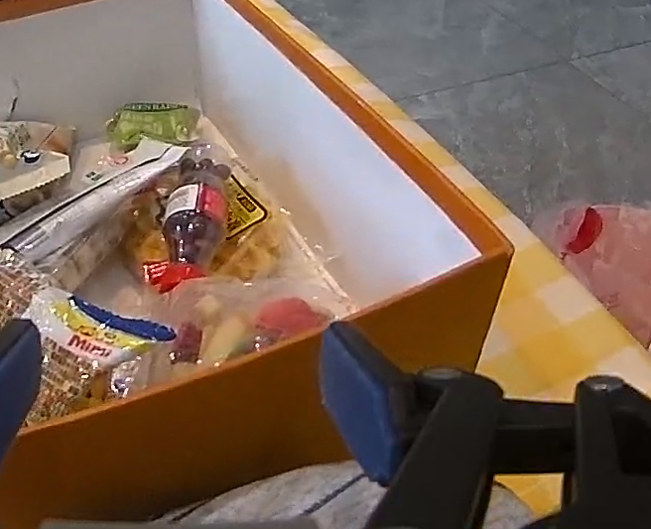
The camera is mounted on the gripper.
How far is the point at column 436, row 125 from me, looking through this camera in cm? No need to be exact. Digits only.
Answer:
118
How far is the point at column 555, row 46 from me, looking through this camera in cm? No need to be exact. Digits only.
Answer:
140
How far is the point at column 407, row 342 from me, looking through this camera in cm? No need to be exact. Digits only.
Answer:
25
